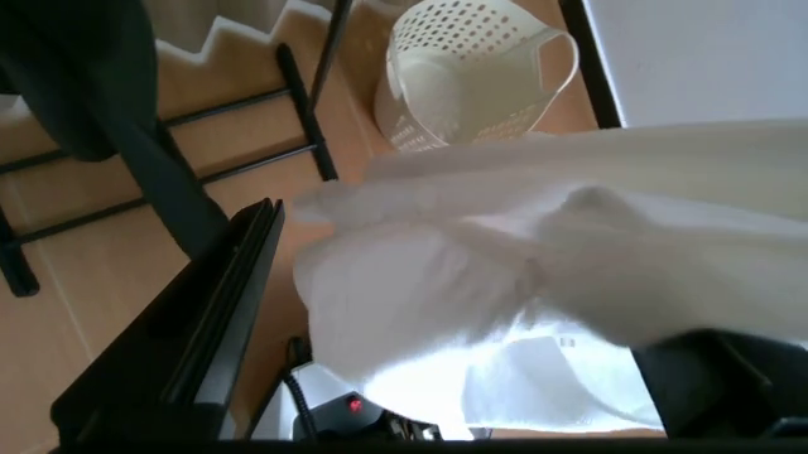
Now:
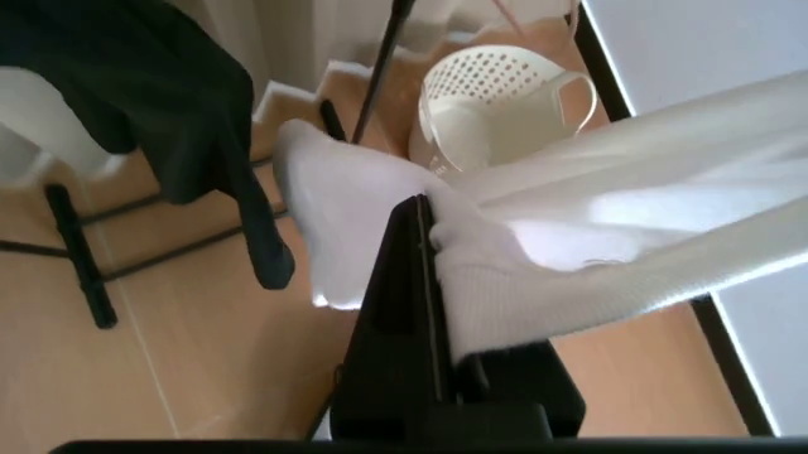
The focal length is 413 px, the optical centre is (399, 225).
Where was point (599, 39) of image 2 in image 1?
[582, 0]
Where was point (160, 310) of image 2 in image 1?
[91, 276]
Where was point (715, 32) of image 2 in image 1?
out of view
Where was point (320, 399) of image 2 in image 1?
[272, 372]
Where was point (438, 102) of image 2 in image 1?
[408, 55]
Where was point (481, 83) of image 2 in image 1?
[456, 36]
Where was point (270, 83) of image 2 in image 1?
[218, 19]
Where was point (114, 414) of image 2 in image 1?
[38, 389]
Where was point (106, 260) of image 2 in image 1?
[21, 218]
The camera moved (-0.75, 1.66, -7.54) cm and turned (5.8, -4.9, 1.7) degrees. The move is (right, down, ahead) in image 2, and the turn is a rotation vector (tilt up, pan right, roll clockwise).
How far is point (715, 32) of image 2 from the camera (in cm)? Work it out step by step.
Same point in image 1: out of view, so can't triangulate
Depth ≈ 107.9 cm
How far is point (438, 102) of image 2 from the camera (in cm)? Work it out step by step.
Same point in image 1: (408, 55)
Lens distortion: small
With the camera's turn undone = (408, 55) rotated by (-5.8, 4.9, -1.7) degrees = (438, 101)
Shift in y = 101 − 102 = -1 px, too small to triangulate
Depth ≈ 126.8 cm
